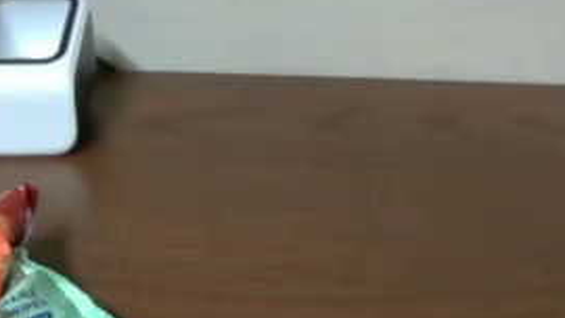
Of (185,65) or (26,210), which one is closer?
(26,210)

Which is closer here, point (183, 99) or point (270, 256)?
point (270, 256)

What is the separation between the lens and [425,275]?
0.371 metres

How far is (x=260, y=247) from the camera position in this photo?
39.0 cm

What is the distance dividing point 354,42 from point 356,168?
163 millimetres

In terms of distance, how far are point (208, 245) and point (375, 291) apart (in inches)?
3.94

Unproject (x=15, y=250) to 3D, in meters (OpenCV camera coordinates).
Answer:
(-0.119, 0.041, 0.300)

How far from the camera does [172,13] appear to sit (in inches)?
23.14

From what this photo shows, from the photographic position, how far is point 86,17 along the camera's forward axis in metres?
0.502

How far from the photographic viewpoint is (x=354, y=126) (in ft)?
1.721

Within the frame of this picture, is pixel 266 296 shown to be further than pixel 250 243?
No

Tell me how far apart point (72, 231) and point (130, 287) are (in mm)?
67

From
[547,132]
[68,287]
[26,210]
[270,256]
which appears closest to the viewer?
[68,287]

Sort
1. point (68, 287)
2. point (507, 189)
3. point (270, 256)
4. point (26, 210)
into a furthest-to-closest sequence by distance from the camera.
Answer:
point (507, 189) > point (270, 256) > point (26, 210) > point (68, 287)

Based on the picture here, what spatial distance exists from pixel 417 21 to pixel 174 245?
0.309m

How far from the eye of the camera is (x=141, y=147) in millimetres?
494

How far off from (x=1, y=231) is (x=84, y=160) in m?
0.184

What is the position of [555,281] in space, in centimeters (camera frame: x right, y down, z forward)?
(14.8, 6.6, 36.7)

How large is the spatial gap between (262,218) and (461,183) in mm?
139

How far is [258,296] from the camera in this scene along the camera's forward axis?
356 mm

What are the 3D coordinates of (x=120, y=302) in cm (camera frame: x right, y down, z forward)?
(-8.4, 7.4, 34.9)

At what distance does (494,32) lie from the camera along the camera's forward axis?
22.96 inches

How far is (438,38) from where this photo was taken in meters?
0.589
